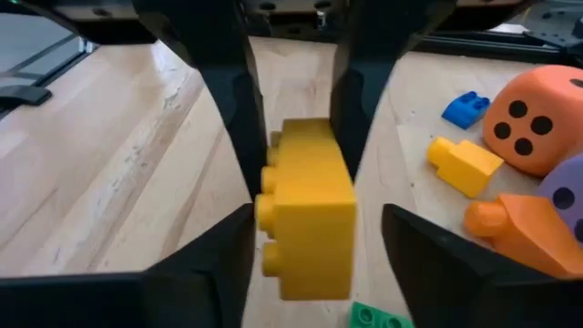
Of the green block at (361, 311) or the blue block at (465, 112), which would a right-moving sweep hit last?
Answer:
The blue block.
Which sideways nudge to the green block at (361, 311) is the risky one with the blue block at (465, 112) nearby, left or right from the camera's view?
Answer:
Right.
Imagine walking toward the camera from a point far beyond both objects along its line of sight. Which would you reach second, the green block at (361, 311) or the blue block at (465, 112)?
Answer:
The green block.
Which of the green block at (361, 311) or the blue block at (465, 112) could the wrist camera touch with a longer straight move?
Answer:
The blue block.
